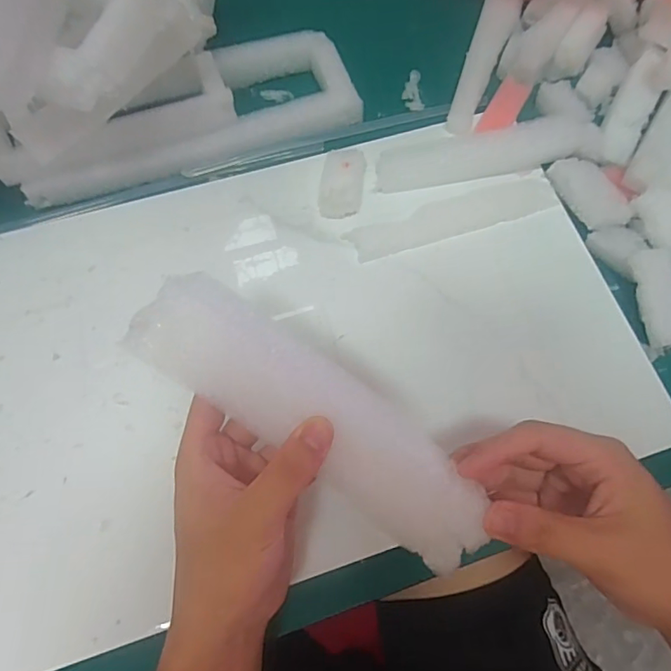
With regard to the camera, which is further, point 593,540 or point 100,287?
point 100,287

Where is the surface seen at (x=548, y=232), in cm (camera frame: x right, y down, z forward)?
(16.5, -8.0, 39.1)

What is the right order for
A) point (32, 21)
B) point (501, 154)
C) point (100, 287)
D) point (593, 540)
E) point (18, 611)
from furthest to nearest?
1. point (501, 154)
2. point (100, 287)
3. point (18, 611)
4. point (32, 21)
5. point (593, 540)

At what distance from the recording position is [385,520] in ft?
0.866

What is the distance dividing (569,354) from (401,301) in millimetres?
126

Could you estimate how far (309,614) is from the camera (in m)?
0.321

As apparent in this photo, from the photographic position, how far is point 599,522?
238mm

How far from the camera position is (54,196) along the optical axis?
1.305ft

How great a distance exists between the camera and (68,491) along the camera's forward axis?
0.328 m

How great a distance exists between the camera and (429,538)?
25.7 centimetres

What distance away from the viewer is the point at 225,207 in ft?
1.313

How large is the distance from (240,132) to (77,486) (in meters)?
0.288

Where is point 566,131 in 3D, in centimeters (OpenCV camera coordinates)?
(18.6, -16.4, 40.6)

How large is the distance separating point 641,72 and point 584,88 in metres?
0.048

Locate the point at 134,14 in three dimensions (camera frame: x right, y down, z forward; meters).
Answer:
(-0.113, -0.181, 0.286)

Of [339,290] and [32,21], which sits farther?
[339,290]

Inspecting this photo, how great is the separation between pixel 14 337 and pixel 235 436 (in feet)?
0.640

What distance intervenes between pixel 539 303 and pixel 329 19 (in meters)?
0.348

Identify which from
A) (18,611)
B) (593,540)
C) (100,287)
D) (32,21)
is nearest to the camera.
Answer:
(593,540)

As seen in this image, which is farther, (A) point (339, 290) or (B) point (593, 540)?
(A) point (339, 290)

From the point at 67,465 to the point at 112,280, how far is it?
0.133 metres

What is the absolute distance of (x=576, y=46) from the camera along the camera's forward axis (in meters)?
0.433

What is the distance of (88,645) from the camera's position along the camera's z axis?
0.967 feet
